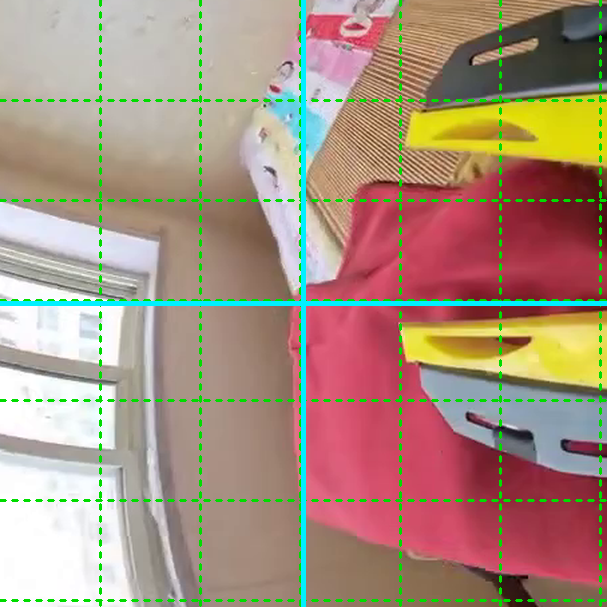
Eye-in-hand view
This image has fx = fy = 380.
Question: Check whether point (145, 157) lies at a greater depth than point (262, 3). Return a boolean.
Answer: true

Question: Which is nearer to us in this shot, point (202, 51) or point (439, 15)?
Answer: point (439, 15)

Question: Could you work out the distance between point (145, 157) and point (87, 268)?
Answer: 1.9 feet

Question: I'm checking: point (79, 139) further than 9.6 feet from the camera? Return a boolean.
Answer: false

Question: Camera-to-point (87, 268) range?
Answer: 5.1 feet

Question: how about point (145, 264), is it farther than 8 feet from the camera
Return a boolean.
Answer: false

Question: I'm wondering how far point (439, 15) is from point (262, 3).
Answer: 3.6 feet

